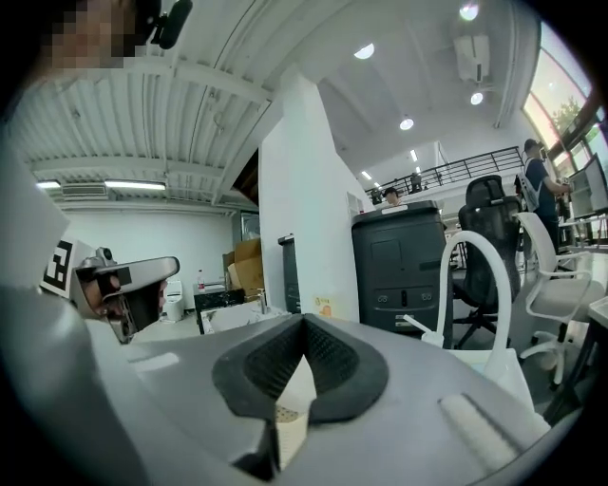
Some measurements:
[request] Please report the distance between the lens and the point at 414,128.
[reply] About 3.87 m
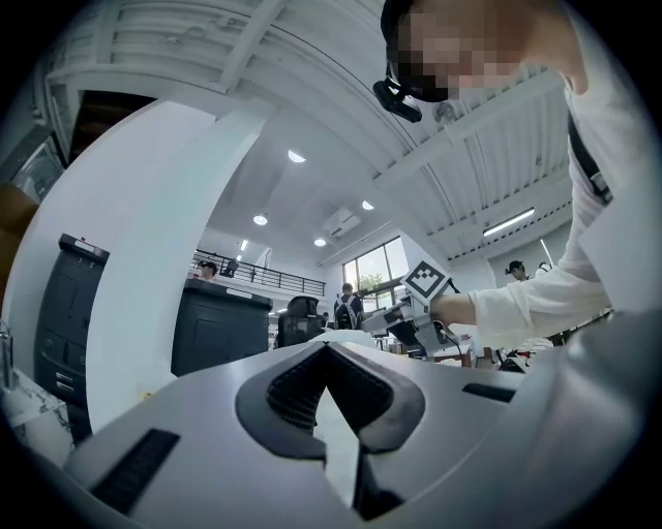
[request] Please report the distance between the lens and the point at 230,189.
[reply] About 5.15 m
